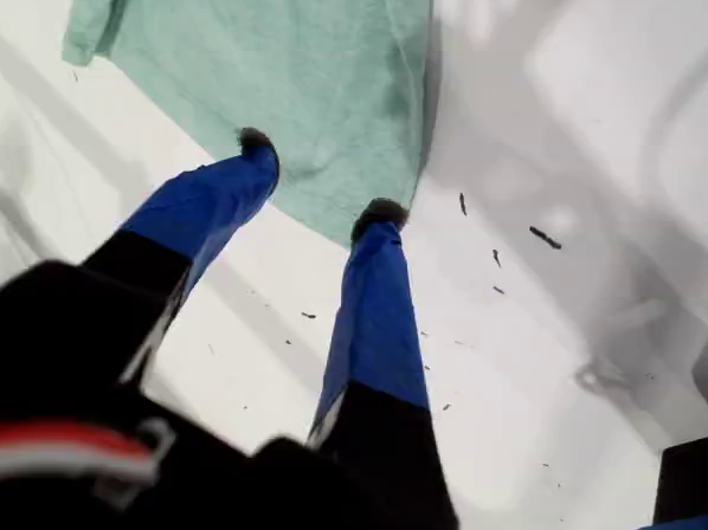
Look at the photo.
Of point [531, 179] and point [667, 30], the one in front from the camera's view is point [667, 30].
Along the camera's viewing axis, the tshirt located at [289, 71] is 281mm out.
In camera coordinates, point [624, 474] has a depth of 261mm.
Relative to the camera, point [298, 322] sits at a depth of 347mm.
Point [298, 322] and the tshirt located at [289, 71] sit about 144mm from each other.
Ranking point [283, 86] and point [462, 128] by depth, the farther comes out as point [283, 86].
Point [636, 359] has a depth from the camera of 240mm.
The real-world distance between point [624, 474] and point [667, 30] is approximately 185mm.
